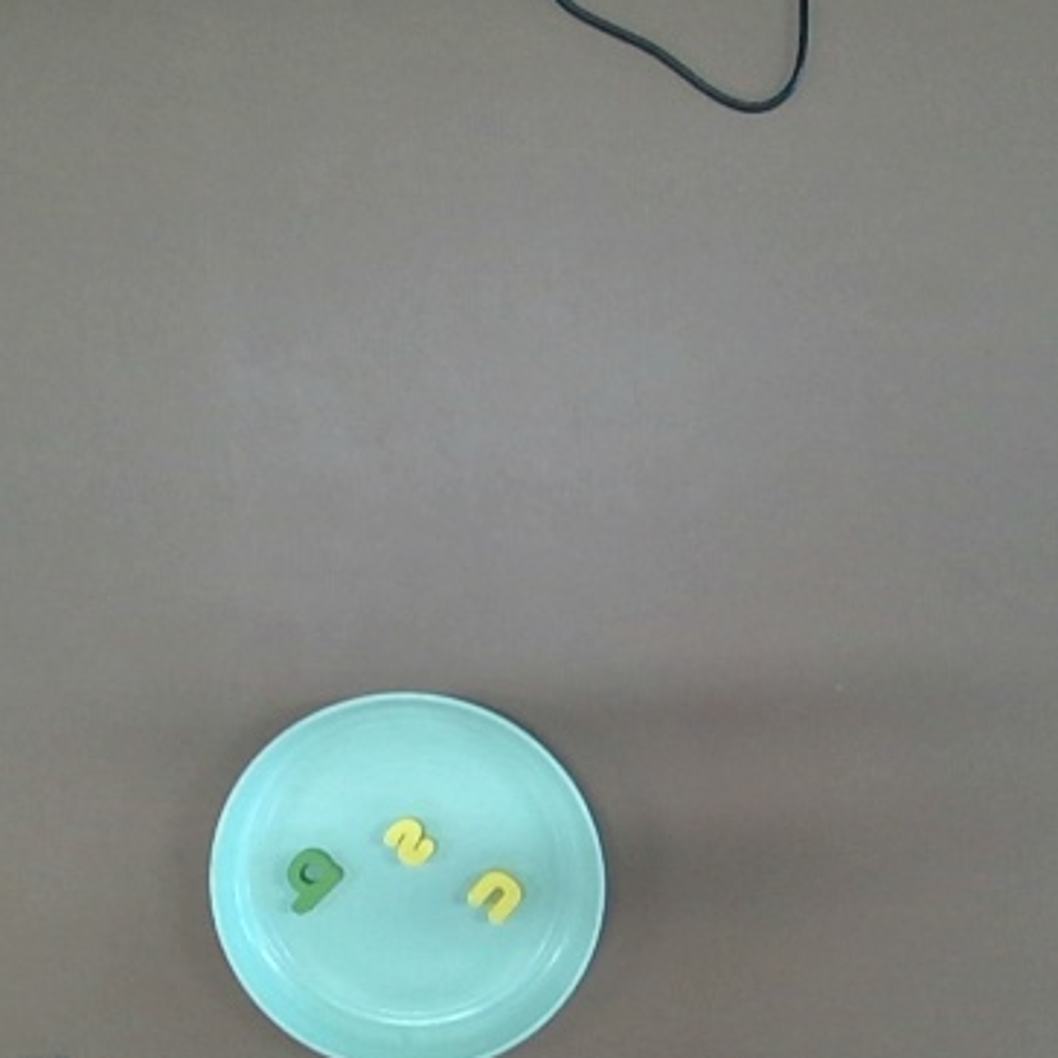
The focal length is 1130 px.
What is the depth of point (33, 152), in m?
0.545
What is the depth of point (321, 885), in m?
0.584
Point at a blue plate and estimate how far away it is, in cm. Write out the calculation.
Location: (388, 829)
Edges: (213, 885), (603, 885)
Span in the image = 603 - 213 = 390 px
Real span: about 19.6 cm
Distance = focal length * real span / span in the image = 1130 * 19.6 / 390 = 56.8 cm
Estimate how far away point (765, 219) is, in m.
0.540
